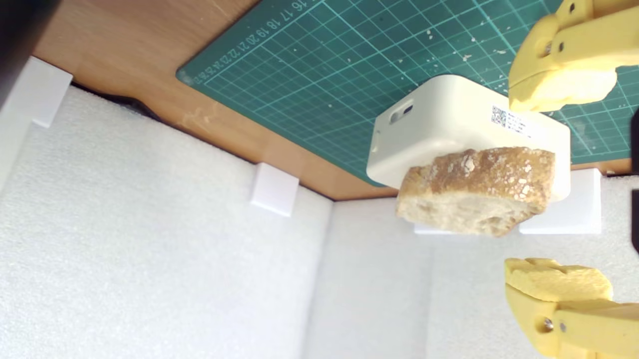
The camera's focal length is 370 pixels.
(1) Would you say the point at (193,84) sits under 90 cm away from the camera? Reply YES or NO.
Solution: YES.
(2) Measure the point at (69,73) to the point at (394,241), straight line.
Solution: About 48.0 cm.
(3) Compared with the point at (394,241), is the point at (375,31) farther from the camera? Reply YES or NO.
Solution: NO.
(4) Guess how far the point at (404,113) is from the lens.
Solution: About 32.1 cm.
